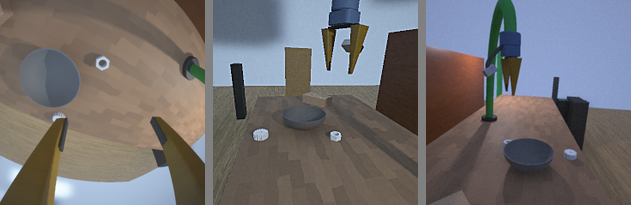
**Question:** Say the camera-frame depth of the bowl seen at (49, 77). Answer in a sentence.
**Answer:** The depth at the bowl seen at (49, 77) is 270 millimetres.

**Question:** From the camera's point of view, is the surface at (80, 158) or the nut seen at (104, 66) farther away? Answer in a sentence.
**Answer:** Of the nut seen at (104, 66) and the surface at (80, 158), the more distant from the viewpoint is the surface at (80, 158).

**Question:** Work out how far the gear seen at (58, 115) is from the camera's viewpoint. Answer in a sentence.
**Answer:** The gear seen at (58, 115) has a depth from the camera of 336 millimetres.

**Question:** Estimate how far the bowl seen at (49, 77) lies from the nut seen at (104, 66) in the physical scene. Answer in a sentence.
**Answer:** The segment joining the nut seen at (104, 66) and the bowl seen at (49, 77) has a length of 153 millimetres.

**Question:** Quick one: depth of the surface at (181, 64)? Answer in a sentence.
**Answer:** Seen from the camera, the surface at (181, 64) lies at a depth of 291 millimetres.

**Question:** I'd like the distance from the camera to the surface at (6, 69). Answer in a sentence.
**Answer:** The estimated depth of the surface at (6, 69) from the camera is 228 millimetres.

